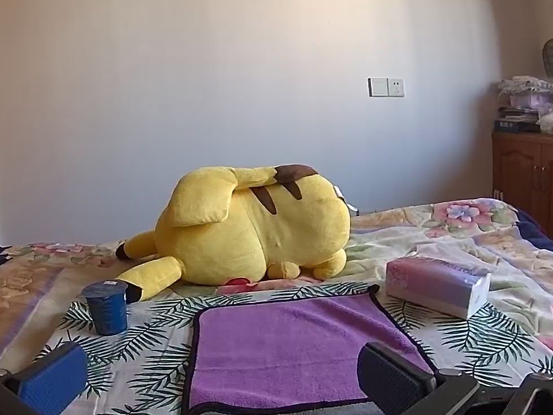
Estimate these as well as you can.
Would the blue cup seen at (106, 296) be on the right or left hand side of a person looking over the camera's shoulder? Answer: left
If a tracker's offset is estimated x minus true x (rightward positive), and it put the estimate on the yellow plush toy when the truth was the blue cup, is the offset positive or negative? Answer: positive
